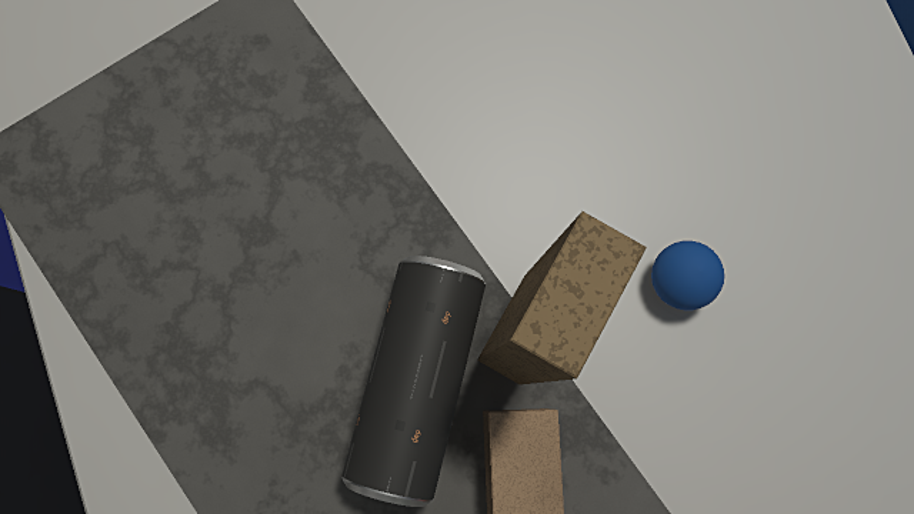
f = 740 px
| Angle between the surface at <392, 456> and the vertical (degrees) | 86° |
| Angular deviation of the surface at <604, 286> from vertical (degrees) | 90° |
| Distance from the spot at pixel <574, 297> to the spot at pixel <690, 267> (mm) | 164mm |
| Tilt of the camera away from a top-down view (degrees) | 11° |
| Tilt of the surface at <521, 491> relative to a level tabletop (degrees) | 0° |
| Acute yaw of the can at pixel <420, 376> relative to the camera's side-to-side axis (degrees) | 76° |
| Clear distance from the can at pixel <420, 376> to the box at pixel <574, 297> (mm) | 7mm |
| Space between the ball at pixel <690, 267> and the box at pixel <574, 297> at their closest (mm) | 51mm |
